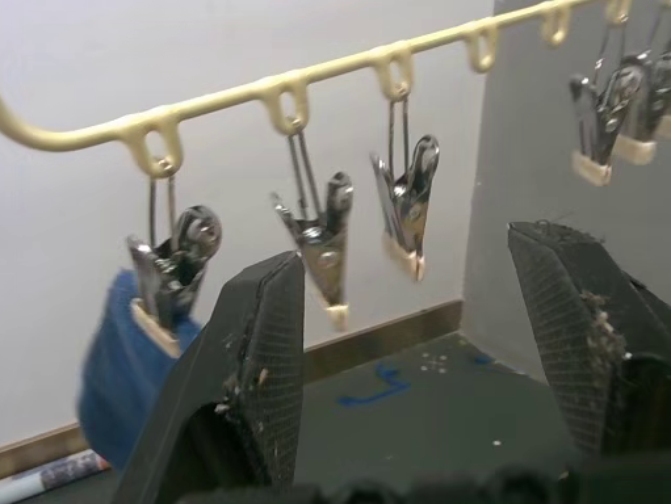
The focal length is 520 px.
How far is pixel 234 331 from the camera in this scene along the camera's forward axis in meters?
0.077

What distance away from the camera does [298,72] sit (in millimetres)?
150

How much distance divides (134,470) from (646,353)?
64mm

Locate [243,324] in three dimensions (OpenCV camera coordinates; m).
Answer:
(-0.013, 0.011, 0.078)

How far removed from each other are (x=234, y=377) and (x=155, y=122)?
0.096 meters

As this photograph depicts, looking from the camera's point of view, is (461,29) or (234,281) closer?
(234,281)

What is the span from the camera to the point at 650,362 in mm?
63

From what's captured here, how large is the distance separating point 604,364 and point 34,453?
1.067 meters

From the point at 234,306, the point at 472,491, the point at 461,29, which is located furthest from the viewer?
the point at 461,29

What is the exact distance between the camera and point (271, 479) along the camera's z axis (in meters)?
0.072

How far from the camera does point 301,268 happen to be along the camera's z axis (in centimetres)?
10.8

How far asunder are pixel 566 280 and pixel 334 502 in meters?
0.046

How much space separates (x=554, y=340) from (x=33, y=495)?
3.483ft

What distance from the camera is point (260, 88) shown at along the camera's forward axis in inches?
5.84

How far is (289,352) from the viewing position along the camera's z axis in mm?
88

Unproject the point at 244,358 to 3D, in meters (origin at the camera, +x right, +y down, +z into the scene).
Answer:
(-0.012, 0.015, 0.073)

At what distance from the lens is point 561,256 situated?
8.0 cm

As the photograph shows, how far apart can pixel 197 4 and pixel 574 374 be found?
2.365ft

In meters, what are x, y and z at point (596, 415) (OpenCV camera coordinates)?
(0.036, 0.022, 0.069)

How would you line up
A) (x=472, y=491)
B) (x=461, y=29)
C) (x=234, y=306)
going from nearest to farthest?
(x=472, y=491), (x=234, y=306), (x=461, y=29)

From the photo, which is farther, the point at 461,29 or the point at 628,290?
the point at 461,29

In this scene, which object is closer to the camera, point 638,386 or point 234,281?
point 638,386

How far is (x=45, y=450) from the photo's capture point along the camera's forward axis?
0.929 m
